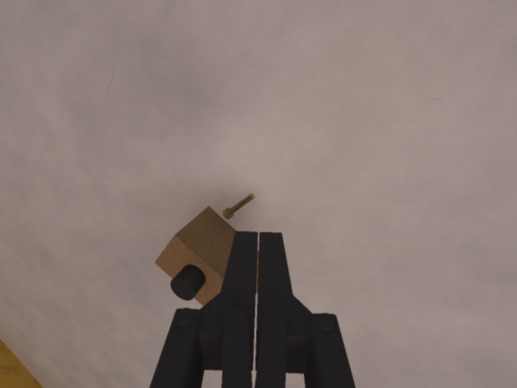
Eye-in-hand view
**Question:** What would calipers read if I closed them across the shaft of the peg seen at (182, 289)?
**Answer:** 17 millimetres

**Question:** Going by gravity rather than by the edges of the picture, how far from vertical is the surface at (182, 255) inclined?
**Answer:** 90 deg

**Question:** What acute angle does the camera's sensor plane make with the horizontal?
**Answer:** 32 deg

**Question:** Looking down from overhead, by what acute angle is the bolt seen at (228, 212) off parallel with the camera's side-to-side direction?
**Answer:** 42 deg

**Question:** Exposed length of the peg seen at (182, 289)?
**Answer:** 13 millimetres

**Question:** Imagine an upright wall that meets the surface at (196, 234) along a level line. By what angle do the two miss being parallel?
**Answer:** 0 deg

